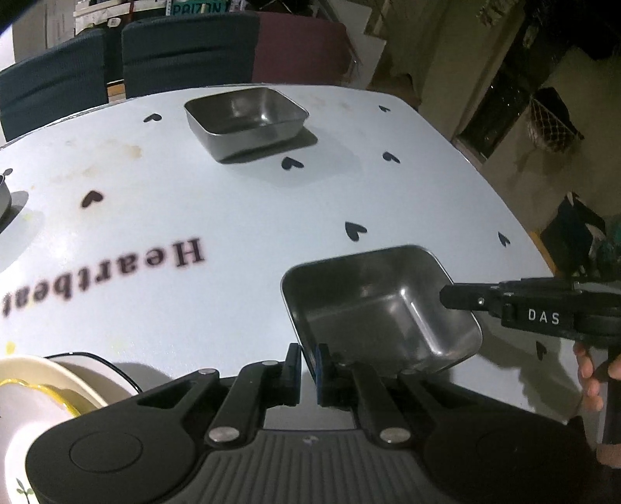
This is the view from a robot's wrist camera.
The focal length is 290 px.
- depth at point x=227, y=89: 40.8 centimeters
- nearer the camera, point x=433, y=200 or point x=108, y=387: Point x=108, y=387
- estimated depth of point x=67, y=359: 12.0 centimeters
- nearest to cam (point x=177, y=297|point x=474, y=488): Point x=474, y=488
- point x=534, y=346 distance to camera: 28.1 centimeters
